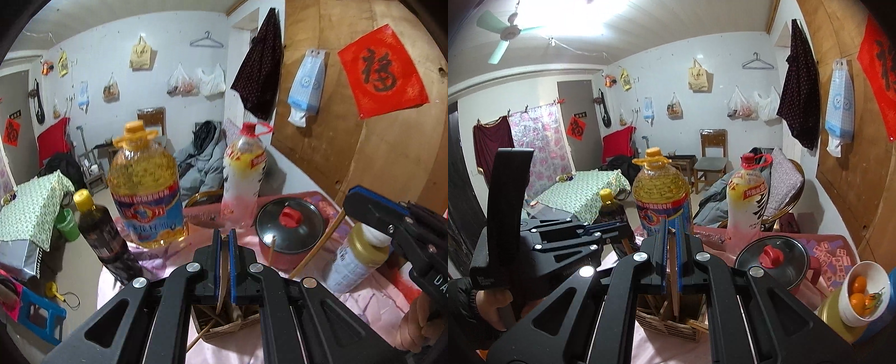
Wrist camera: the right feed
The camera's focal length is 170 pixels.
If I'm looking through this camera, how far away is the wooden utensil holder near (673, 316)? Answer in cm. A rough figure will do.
About 25 centimeters

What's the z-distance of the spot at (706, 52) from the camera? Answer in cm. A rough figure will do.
About 184 centimeters

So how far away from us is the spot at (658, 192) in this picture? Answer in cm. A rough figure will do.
About 44 centimeters

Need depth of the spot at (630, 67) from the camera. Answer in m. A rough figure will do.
About 2.32 meters

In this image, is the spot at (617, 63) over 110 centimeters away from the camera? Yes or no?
Yes

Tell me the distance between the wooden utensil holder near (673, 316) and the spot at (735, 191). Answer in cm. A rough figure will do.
About 30 centimeters

